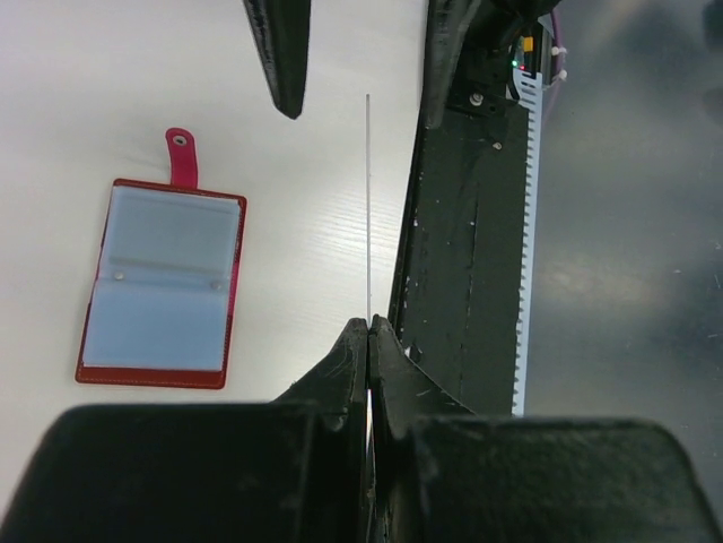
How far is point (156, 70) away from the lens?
1.231 ft

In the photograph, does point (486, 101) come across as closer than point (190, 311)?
No

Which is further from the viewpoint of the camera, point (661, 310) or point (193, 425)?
point (661, 310)

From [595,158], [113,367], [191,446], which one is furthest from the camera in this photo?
[595,158]

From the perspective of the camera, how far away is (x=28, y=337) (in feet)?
1.03

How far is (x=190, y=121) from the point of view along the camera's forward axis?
0.38 m

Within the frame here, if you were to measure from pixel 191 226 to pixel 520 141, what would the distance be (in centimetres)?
33.4

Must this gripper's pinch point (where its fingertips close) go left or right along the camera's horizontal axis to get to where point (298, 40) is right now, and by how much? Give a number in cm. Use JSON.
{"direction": "left", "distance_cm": 2.0}

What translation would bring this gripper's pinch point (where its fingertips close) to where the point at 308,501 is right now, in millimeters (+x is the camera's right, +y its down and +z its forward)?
(-6, 1, -110)

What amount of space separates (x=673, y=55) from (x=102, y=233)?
2.219ft

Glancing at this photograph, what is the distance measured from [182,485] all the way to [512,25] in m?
0.48

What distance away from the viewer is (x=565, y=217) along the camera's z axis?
45.9cm

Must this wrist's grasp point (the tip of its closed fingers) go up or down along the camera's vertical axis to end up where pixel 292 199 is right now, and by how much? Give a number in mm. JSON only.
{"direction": "up", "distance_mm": 83}

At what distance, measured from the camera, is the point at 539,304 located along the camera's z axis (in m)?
0.43

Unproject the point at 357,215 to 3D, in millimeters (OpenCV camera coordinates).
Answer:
(-9, -51, 400)

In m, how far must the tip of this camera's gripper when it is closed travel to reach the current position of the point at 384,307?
0.24

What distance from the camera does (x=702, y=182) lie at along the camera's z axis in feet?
1.71

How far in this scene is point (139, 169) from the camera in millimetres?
356

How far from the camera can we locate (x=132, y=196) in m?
0.34

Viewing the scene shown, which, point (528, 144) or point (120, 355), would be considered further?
point (528, 144)

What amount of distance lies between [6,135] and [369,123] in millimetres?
295

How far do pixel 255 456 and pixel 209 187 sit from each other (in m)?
0.37

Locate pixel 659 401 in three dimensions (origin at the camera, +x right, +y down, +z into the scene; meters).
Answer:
(0.297, 0.131, 0.444)

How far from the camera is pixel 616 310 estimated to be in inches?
17.82

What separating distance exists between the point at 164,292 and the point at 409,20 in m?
0.36

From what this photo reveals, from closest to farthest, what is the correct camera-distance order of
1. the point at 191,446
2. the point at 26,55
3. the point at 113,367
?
the point at 191,446, the point at 113,367, the point at 26,55

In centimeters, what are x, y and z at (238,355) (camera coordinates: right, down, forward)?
(-10.2, 6.6, 35.0)
